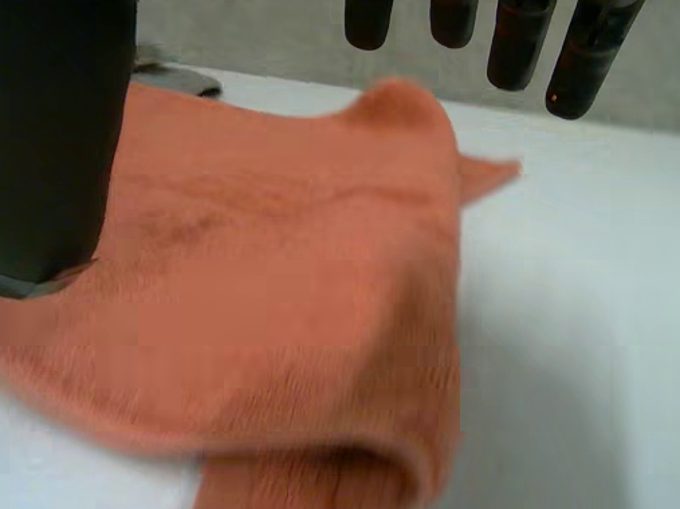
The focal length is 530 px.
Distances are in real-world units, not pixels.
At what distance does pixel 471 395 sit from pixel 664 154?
0.434 m

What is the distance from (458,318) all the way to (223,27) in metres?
0.685

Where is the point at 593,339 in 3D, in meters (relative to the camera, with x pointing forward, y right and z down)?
(0.245, 0.118, 0.040)

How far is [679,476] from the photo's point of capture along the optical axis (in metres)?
0.180

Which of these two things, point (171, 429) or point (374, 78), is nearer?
point (171, 429)

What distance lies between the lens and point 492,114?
0.627 m

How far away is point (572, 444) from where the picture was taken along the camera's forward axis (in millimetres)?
191

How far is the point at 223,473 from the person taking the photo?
17.3cm

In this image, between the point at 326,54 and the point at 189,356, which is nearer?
the point at 189,356

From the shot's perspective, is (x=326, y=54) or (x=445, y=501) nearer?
(x=445, y=501)

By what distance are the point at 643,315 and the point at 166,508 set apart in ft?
0.760

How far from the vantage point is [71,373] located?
0.694 feet

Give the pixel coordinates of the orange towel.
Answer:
(260, 294)

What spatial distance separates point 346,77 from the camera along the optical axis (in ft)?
2.398

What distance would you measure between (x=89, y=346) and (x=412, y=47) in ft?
1.905

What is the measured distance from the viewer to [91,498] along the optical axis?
167 millimetres

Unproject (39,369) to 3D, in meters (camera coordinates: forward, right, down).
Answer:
(0.213, -0.120, 0.046)

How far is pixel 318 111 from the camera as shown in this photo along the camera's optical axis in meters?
0.595
